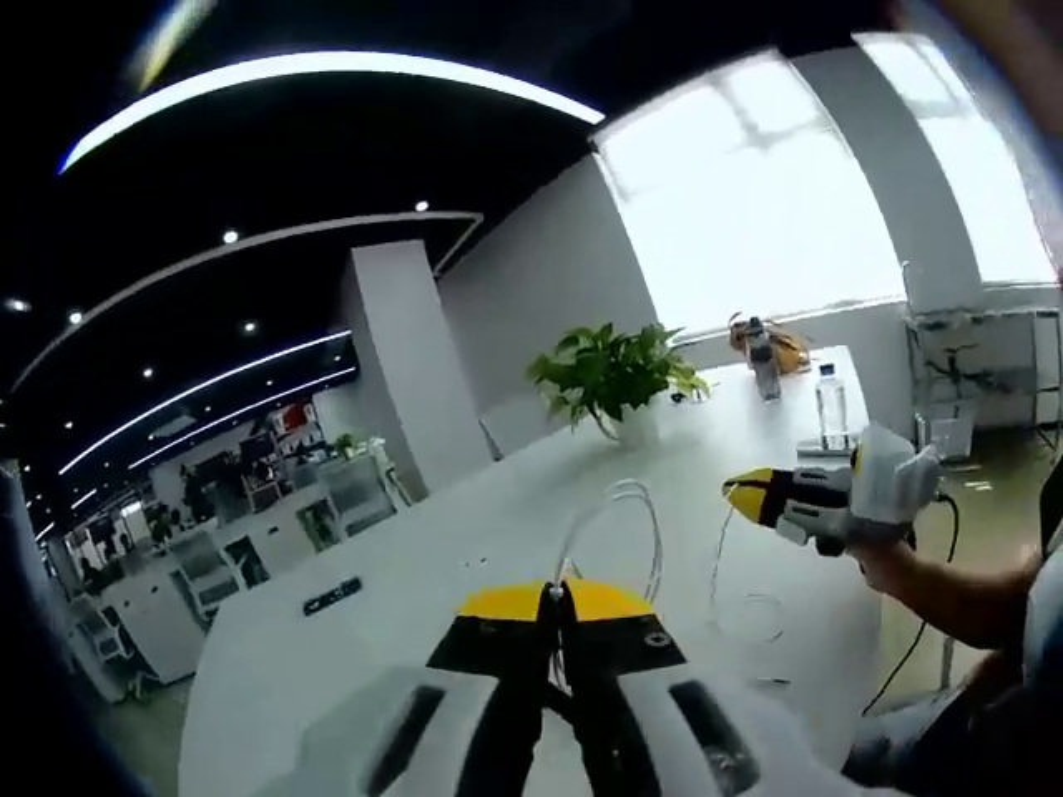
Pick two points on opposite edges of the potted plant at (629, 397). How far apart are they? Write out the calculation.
Real size ≈ 34.5 cm
Endpoints: (589, 329), (653, 438)
Size in the image = √((653 − 589)² + (438 − 329)²) = 126 px
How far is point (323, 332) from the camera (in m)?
3.841
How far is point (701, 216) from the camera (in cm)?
181.3
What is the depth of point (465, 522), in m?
0.785
